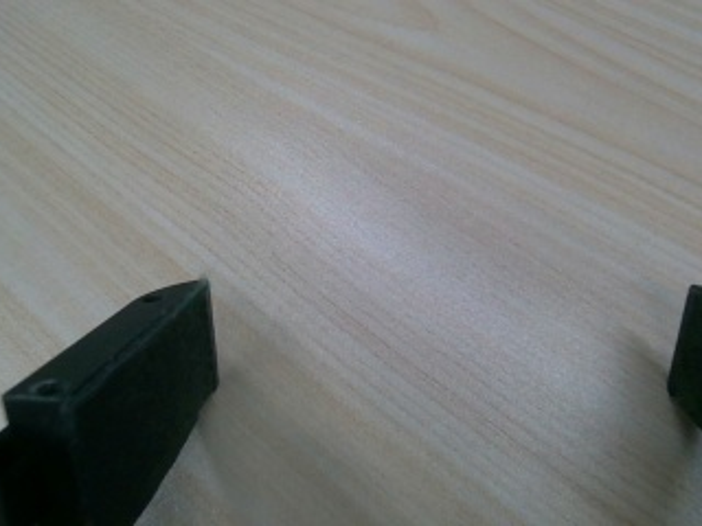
1. Looking at this photo, what's the depth of the spot at (404, 64)?
A. 30 cm
B. 14 cm
B
2. does the camera sit more than 9.7 cm from the spot at (558, 86)
A. Yes
B. No
A
3. how far the spot at (455, 272) from the spot at (404, 64)
A. 11 cm
B. 7 cm
B
4. distance camera the spot at (435, 338)
A. 5 cm
B. 10 cm
B
5. How far away does the spot at (499, 325) sit from the point where this was shot?
A. 3 cm
B. 5 cm
C. 10 cm
C
